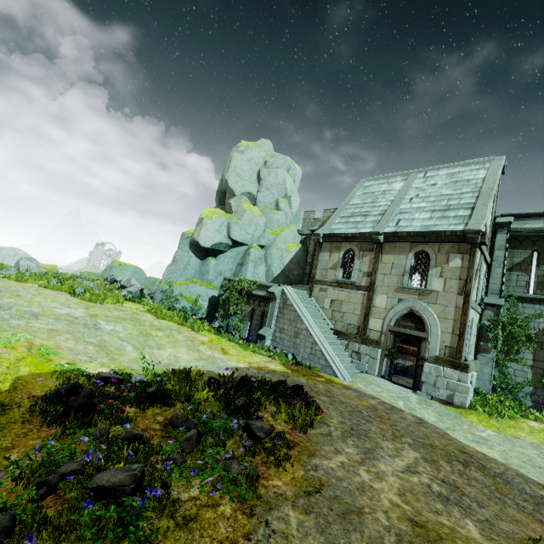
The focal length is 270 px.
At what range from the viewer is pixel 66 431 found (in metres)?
4.46

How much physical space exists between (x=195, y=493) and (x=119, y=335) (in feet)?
25.7

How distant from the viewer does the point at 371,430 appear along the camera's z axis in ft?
24.0

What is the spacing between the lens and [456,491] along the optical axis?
17.9 feet

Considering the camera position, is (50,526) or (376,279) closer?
(50,526)

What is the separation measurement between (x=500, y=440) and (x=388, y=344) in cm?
549

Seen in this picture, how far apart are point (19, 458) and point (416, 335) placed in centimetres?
1373

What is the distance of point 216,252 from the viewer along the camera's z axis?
23.0 m

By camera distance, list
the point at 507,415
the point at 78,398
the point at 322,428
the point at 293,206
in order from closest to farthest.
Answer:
1. the point at 78,398
2. the point at 322,428
3. the point at 507,415
4. the point at 293,206

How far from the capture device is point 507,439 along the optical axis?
8.82 m

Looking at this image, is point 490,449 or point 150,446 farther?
point 490,449

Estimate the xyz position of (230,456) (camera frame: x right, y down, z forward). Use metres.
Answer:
(-0.72, 3.25, 4.78)

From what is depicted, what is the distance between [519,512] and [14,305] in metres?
14.4

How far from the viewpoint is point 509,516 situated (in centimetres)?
508

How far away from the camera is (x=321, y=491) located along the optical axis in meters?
4.45

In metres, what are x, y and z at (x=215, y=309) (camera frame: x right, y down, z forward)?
(-4.58, 3.07, 22.05)

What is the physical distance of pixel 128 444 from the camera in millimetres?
4367

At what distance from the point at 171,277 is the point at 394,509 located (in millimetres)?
20519

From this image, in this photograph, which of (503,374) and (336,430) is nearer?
(336,430)

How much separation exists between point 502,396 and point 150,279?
2493cm

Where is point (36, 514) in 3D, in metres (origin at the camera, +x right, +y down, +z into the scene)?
(-2.61, 2.70, 3.03)

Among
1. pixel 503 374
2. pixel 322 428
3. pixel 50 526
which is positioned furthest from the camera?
pixel 503 374

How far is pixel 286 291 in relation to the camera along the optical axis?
50.9 ft
